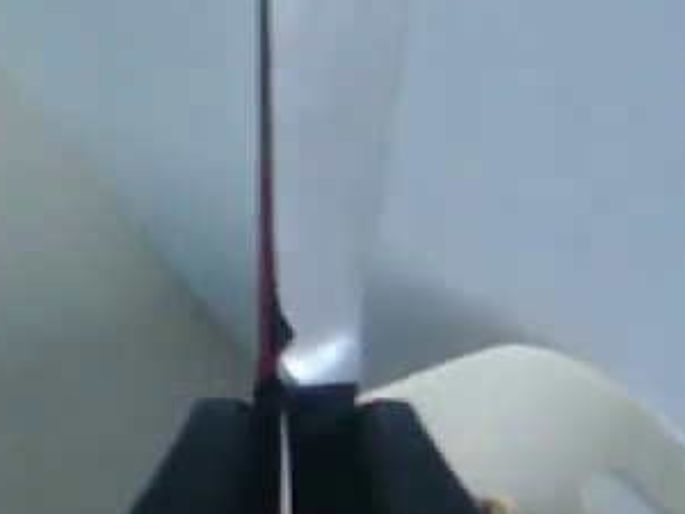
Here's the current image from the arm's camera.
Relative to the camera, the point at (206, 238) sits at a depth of 59.6 centimetres.
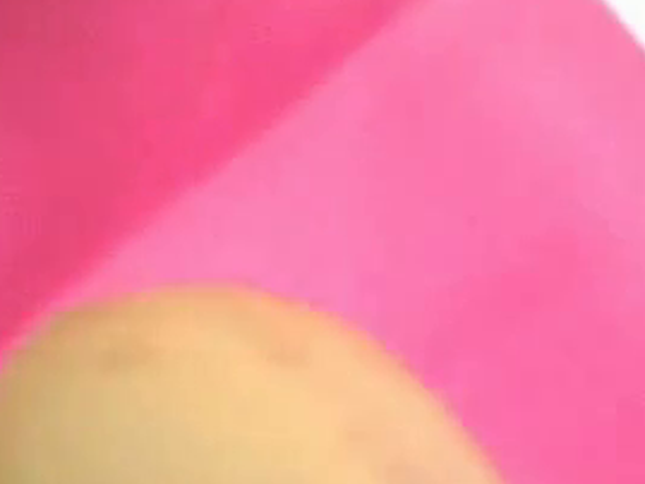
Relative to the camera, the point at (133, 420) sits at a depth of 8.9 centimetres.
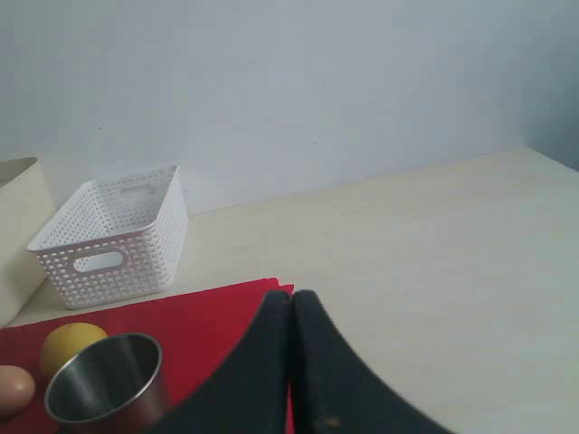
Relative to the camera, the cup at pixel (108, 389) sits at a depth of 33.5 centimetres.
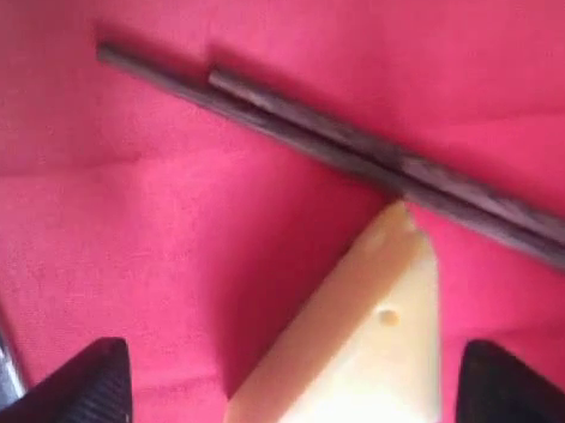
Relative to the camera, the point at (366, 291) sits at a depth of 11.7 centimetres.
